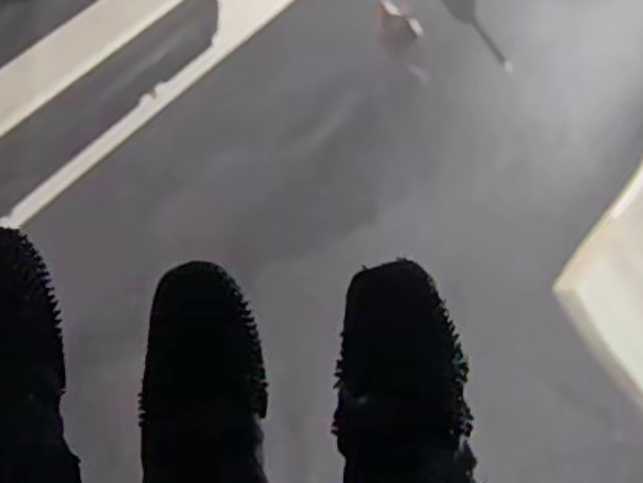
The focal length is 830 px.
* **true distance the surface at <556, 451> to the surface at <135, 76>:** 0.604 metres
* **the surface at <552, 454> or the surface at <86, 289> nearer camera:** The surface at <86, 289>
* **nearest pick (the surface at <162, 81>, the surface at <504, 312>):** The surface at <162, 81>
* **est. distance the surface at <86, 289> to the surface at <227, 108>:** 0.217 metres
